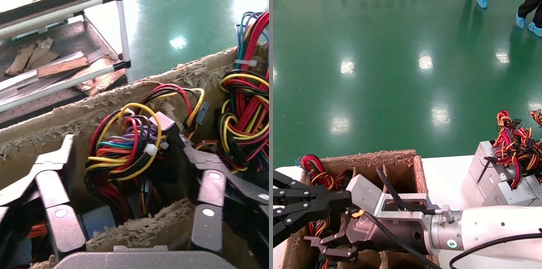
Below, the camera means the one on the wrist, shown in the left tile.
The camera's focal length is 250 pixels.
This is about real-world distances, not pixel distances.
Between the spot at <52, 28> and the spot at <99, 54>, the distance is 1.5 ft.
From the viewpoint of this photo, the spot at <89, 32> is 4.5 ft away.
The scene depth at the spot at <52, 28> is 4.7 ft.
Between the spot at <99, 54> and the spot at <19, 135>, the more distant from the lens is the spot at <99, 54>.
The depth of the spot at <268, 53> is 0.6 ft.
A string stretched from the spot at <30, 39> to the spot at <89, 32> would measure 1.2 ft.
